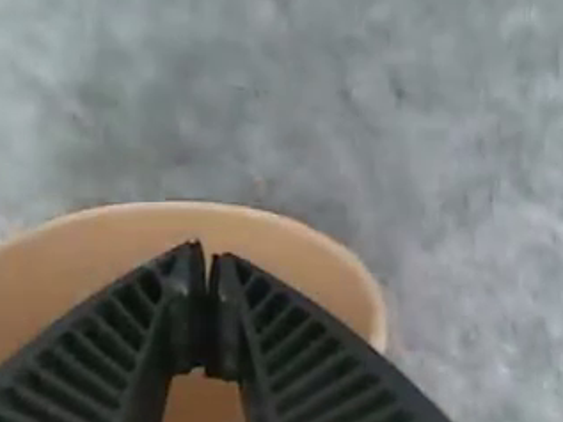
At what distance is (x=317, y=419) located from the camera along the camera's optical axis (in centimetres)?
9.6

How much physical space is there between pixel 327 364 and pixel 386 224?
79 mm

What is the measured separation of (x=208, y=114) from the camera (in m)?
0.170

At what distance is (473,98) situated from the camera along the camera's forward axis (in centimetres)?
17.5

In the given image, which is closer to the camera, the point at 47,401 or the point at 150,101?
the point at 47,401

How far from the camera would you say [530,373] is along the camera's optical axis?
7.55 inches

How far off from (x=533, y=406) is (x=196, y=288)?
0.349 feet

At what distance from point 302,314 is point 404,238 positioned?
2.74 inches

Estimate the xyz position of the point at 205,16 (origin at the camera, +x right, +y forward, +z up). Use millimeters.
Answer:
(-16, 165, 41)

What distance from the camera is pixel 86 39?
164mm

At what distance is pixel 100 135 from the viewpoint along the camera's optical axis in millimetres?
169

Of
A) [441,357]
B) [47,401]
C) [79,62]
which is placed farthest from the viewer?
[441,357]

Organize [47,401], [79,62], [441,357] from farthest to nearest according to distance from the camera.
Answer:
[441,357]
[79,62]
[47,401]

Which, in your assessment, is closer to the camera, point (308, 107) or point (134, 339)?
point (134, 339)

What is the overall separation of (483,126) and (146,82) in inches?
2.93

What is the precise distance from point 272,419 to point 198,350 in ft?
0.098

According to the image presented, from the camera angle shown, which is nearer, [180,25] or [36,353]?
[36,353]

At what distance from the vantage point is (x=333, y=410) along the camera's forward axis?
0.097m

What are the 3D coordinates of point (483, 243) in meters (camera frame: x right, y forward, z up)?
(0.046, 0.183, -0.007)

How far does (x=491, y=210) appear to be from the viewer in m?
0.181

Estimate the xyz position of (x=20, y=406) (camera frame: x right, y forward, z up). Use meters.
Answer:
(-0.031, 0.096, -0.023)

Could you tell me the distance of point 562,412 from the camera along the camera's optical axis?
195 millimetres
